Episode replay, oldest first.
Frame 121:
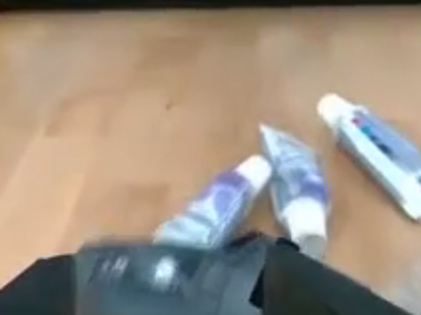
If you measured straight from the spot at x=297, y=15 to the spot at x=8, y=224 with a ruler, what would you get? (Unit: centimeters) 34.2
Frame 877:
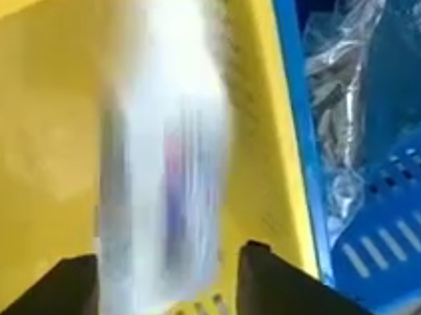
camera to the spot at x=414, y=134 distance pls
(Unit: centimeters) 25.9
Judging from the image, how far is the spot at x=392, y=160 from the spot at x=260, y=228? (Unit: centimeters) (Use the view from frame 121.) 7.9
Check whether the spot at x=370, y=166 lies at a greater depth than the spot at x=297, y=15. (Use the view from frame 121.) no
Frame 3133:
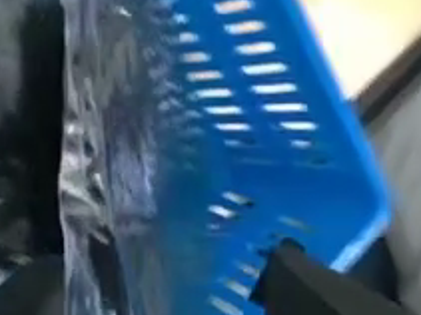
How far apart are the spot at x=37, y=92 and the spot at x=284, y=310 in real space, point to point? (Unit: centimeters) 6.8
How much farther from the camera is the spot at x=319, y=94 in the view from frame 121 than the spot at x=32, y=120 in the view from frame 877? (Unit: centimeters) 24.6
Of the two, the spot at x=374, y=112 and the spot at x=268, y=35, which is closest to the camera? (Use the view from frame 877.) spot at x=268, y=35
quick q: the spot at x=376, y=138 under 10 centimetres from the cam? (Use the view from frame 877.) no
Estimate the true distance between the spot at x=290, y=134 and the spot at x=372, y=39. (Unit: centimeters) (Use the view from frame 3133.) 9.4
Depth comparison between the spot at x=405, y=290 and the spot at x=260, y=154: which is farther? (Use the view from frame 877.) spot at x=405, y=290
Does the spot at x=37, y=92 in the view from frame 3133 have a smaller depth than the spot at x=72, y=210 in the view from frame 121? yes
